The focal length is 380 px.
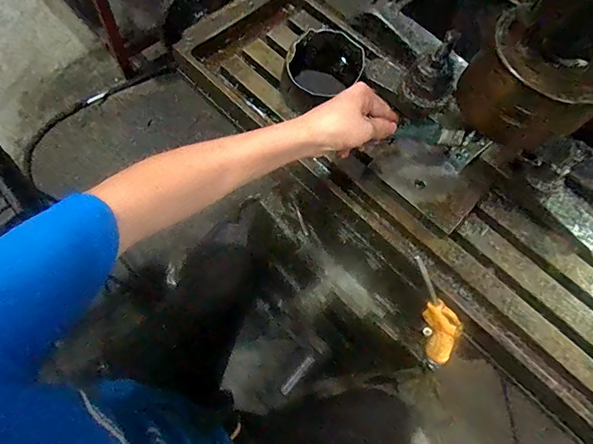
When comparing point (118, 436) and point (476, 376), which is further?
point (476, 376)

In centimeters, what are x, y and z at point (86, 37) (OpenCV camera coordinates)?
(-112.6, -99.0, 190.8)

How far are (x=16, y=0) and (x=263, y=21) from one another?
83.61 inches

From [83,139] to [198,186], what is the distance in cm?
150.2

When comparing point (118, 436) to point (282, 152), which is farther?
point (282, 152)

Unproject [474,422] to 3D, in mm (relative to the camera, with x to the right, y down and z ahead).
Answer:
(552, 632, 1248)

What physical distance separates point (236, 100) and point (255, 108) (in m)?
0.029

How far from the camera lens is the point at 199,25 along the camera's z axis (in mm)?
586

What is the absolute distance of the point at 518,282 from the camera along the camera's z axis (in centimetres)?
48.6

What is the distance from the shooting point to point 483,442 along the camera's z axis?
4.044 ft

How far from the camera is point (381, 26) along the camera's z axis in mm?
599

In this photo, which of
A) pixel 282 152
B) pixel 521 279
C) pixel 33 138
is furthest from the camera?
pixel 33 138

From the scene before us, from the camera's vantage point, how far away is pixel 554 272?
496 mm

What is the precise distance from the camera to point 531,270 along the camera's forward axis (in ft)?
1.608

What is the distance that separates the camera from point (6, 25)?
2050 millimetres

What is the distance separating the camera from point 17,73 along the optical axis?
1.587 metres

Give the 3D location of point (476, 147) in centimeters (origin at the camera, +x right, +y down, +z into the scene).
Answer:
(22.1, -9.3, 49.4)

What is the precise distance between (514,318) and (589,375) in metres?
0.091

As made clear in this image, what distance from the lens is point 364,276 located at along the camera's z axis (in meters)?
0.624

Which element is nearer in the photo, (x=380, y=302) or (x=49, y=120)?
(x=380, y=302)

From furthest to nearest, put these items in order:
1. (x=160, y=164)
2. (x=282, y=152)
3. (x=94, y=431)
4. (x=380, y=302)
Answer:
(x=380, y=302)
(x=282, y=152)
(x=160, y=164)
(x=94, y=431)

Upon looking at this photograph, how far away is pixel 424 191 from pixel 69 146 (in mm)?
1561

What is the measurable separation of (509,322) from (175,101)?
154.8cm
